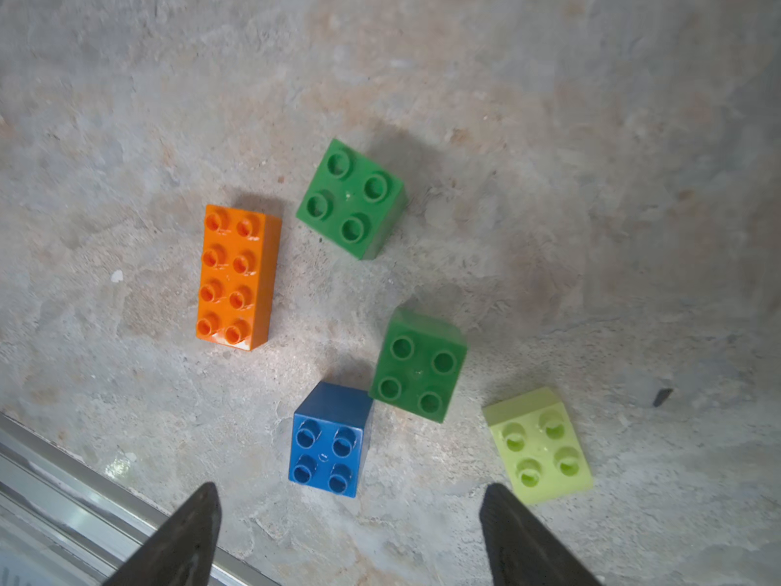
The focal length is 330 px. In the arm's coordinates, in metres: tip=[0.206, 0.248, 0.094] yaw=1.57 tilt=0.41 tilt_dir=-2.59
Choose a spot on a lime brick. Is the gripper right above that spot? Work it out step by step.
Lime brick: at (530, 423)
Going straight down, the gripper lands at: (389, 391)
Gap right in the picture: about 0.064 m
Gap up in the picture: about -0.001 m
Picture right, in the arm's axes = (cos(yaw), sin(yaw)) = (cos(1.57), sin(1.57)) = (0.001, 1.000)
Picture up, in the arm's axes = (-sin(yaw), cos(yaw)) = (-1.000, 0.001)
Move = gap right * picture right + gap up * picture up = 0.064 * (0.001, 1.000) + (-0.001) * (-1.000, 0.001) = (0.001, 0.064) m
New position = tip + move = (0.206, 0.248) + (0.001, 0.064) = (0.207, 0.312) m
Length of the move = sqrt(0.001^2 + 0.064^2) = 0.064 m
Lined up (within 0.02 m)? 0.064 >= 0.02, so no
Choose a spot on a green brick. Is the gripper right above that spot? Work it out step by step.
Green brick: at (353, 204)
Going straight down, the gripper lands at: (389, 391)
Gap right in the picture: about -0.010 m
Gap up in the picture: about 0.083 m
Picture right, in the arm's axes = (cos(yaw), sin(yaw)) = (cos(1.57), sin(1.57)) = (0.001, 1.000)
Picture up, in the arm's axes = (-sin(yaw), cos(yaw)) = (-1.000, 0.001)
Move = gap right * picture right + gap up * picture up = -0.010 * (0.001, 1.000) + 0.083 * (-1.000, 0.001) = (-0.083, -0.010) m
New position = tip + move = (0.206, 0.248) + (-0.083, -0.010) = (0.123, 0.238) m
Length of the move = sqrt((-0.083)^2 + (-0.010)^2) = 0.084 m
Lined up (within 0.02 m)? 0.084 >= 0.02, so no
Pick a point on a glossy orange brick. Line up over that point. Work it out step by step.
Glossy orange brick: at (242, 235)
Going straight down, the gripper lands at: (389, 391)
Gap right in the picture: about -0.067 m
Gap up in the picture: about 0.074 m
Picture right, in the arm's axes = (cos(yaw), sin(yaw)) = (cos(1.57), sin(1.57)) = (0.001, 1.000)
Picture up, in the arm's axes = (-sin(yaw), cos(yaw)) = (-1.000, 0.001)
Move = gap right * picture right + gap up * picture up = -0.067 * (0.001, 1.000) + 0.074 * (-1.000, 0.001) = (-0.074, -0.067) m
New position = tip + move = (0.206, 0.248) + (-0.074, -0.067) = (0.132, 0.181) m
Length of the move = sqrt((-0.074)^2 + (-0.067)^2) = 0.100 m
Lined up to begin with (within 0.02 m)? 0.100 >= 0.02, so no
